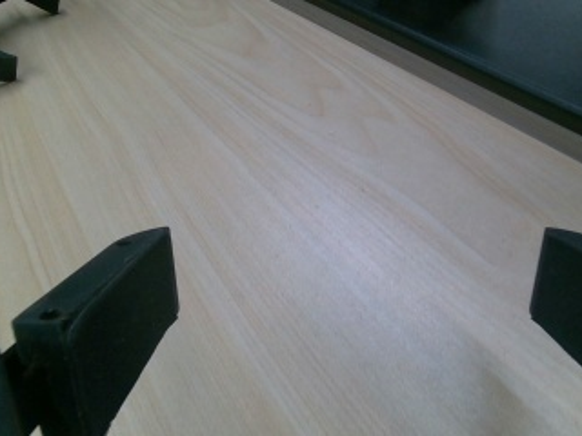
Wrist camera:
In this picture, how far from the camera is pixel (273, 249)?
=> That's 16.6 cm.
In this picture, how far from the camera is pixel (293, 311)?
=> That's 14.9 cm.
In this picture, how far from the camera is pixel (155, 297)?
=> That's 8.6 cm.
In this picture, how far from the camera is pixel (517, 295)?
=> That's 13.2 cm.
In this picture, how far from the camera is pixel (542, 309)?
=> That's 8.8 cm.
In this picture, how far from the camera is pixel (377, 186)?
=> That's 17.2 cm.
